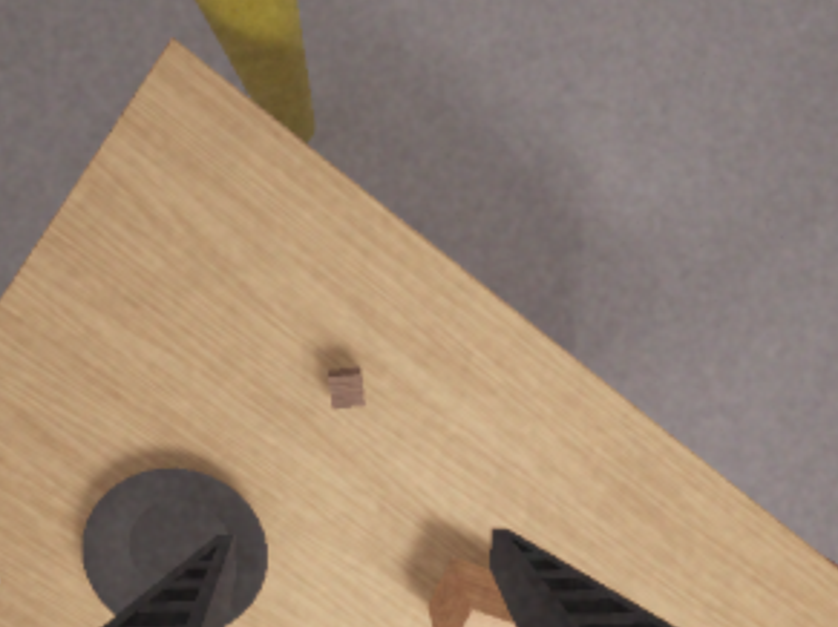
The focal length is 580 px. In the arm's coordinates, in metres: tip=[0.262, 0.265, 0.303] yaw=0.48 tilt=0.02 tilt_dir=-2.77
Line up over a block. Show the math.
Block: pixel (347, 386)
Going straight down, the gripper lands at: (342, 346)
Error right in the image ≈ 0.002 m
Error up in the image ≈ -0.025 m
Image right, in the arm's axes = (cos(yaw), sin(yaw)) = (cos(0.48), sin(0.48)) = (0.887, 0.462)
Image up, in the arm's axes = (-sin(yaw), cos(yaw)) = (-0.462, 0.887)
Move = error right × image right + error up × image up = 0.002 × (0.887, 0.462) + (-0.025) × (-0.462, 0.887) = (0.013, -0.021) m
New position = tip + move = (0.262, 0.265) + (0.013, -0.021) = (0.275, 0.244) m
Distance to move = √(0.013² + (-0.021)²) = 0.025 m
Lined up to begin with (within 0.02 m)? 0.025 ≥ 0.02, so no
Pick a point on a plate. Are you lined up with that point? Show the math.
Plate: pixel (165, 533)
Going straight down, the gripper lands at: (342, 346)
Error right in the image ≈ -0.141 m
Error up in the image ≈ -0.148 m
Image right, in the arm's axes = (cos(yaw), sin(yaw)) = (cos(0.48), sin(0.48)) = (0.887, 0.462)
Image up, in the arm's axes = (-sin(yaw), cos(yaw)) = (-0.462, 0.887)
Move = error right × image right + error up × image up = -0.141 × (0.887, 0.462) + (-0.148) × (-0.462, 0.887) = (-0.057, -0.196) m
New position = tip + move = (0.262, 0.265) + (-0.057, -0.196) = (0.205, 0.069) m
Distance to move = √((-0.057)² + (-0.196)²) = 0.204 m
Lined up (within 0.02 m)? 0.204 ≥ 0.02, so no
